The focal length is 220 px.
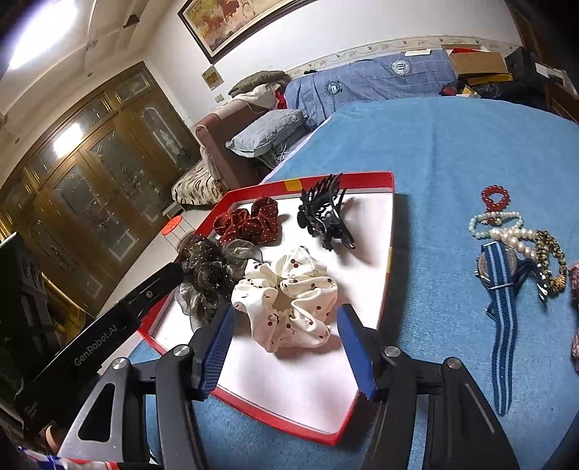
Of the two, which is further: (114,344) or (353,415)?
(353,415)

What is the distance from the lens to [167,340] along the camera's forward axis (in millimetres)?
228

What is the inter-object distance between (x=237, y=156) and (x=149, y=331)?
165.4 cm

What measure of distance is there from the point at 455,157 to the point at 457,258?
18.2 cm

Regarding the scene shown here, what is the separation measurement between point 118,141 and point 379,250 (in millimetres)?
3602

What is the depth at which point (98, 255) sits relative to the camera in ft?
7.694

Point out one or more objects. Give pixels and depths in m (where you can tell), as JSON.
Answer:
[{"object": "red scrunchie", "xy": [250, 222], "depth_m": 0.249}, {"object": "blue desk", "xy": [434, 145], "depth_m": 0.264}, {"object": "red bead bracelet", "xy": [494, 197]}, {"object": "cream scrunchie", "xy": [290, 300]}, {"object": "striped-strap watch", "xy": [501, 289]}]

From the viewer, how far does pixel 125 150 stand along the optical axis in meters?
2.390

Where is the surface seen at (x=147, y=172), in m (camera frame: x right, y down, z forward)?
(-2.065, -1.154, 2.745)

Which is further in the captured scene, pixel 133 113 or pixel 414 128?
pixel 133 113

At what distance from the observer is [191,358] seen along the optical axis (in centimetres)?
7.2

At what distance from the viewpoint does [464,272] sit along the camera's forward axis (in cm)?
14.0

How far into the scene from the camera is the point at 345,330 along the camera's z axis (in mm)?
100

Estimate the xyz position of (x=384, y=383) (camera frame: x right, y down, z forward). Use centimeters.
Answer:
(3.4, 4.6, 6.0)

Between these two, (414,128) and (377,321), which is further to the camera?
(414,128)

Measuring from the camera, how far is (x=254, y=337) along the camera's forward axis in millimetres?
146

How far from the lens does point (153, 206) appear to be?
2918 millimetres

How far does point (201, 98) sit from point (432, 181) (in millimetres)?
3277
